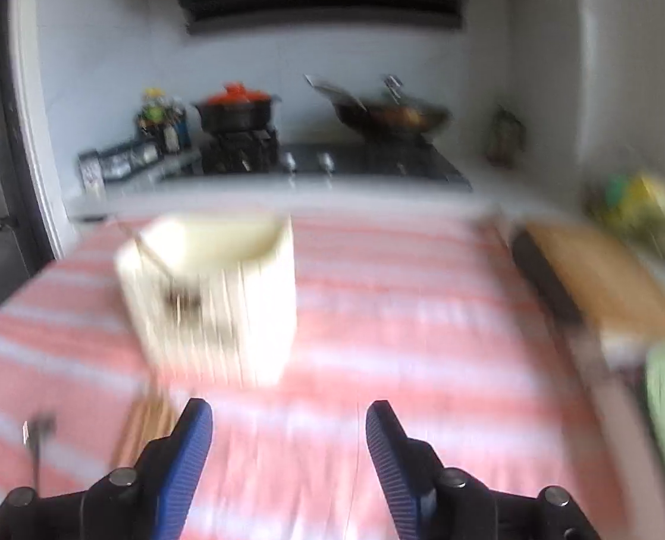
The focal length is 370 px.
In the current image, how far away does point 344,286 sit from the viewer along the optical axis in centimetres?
50.0

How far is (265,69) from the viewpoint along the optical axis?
1104 millimetres

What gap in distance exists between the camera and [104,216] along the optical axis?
0.771 m

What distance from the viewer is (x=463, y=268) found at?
1.822 feet

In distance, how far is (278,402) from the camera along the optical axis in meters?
0.325

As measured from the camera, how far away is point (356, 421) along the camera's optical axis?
0.307 m

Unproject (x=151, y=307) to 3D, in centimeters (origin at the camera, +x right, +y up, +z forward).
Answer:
(-16.8, -3.2, 31.0)

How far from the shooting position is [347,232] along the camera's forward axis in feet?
2.173

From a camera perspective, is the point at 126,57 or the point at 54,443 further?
the point at 126,57

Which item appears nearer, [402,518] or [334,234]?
[402,518]

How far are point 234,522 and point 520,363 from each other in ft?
1.109

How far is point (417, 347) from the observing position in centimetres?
39.3

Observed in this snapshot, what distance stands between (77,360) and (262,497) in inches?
11.32

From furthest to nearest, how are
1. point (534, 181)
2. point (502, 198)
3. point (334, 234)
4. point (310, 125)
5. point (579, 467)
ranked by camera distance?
point (310, 125)
point (534, 181)
point (502, 198)
point (334, 234)
point (579, 467)

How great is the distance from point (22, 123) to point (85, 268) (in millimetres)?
456

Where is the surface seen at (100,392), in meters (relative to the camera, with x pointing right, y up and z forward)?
(-0.244, -0.127, 0.315)

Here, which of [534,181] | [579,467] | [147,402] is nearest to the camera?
[579,467]

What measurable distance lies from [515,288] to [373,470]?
0.374 metres

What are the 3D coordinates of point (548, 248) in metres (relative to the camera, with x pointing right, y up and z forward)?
(0.326, 0.039, 0.483)

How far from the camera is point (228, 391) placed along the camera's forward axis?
13.18 inches

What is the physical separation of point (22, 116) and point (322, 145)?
0.876m

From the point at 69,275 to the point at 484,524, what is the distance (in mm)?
681

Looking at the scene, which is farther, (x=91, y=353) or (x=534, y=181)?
(x=534, y=181)
